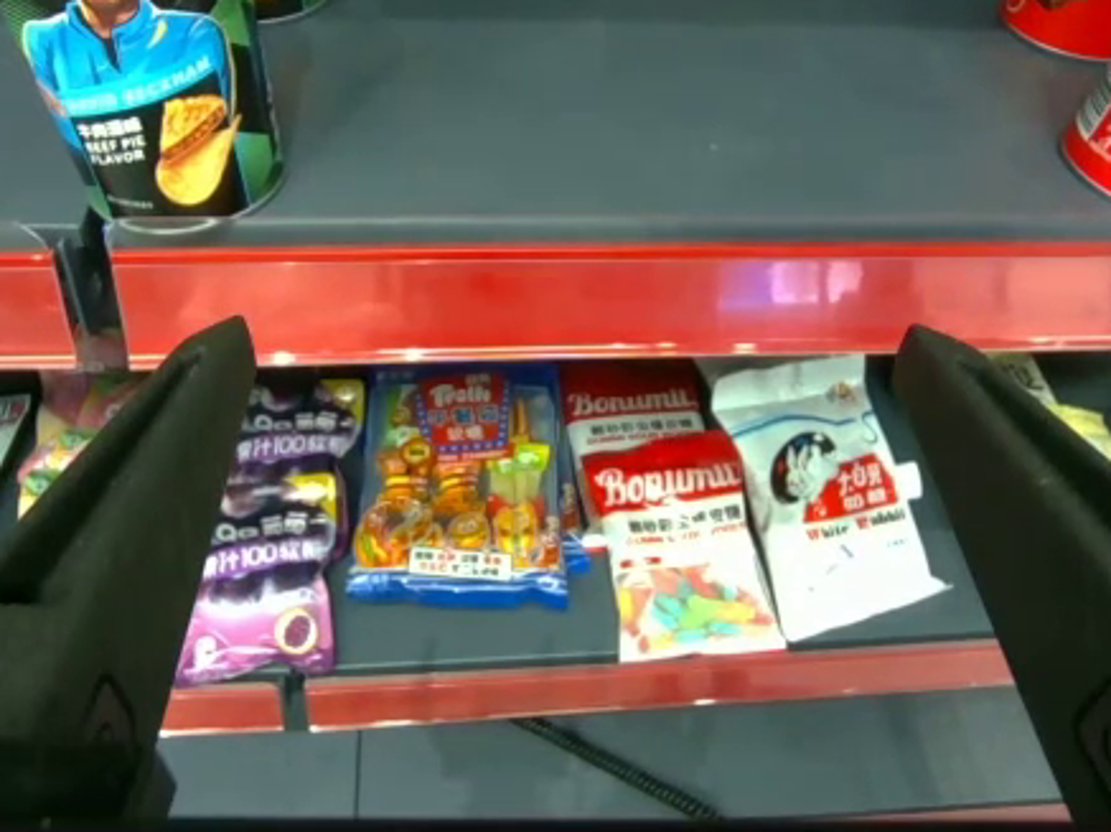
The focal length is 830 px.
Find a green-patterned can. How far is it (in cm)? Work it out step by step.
Location: (125, 13)
Endpoints: (38, 80), (255, 38)
Apparent size = √((255 - 38)² + (80 - 38)²) = 221 px
Physical size ≈ 6.1 cm
Distance = focal length · physical size / apparent size = 830 · 6.1 / 221 = 22.9 cm
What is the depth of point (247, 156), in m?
0.262
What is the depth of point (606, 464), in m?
0.663
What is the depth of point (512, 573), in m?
0.608
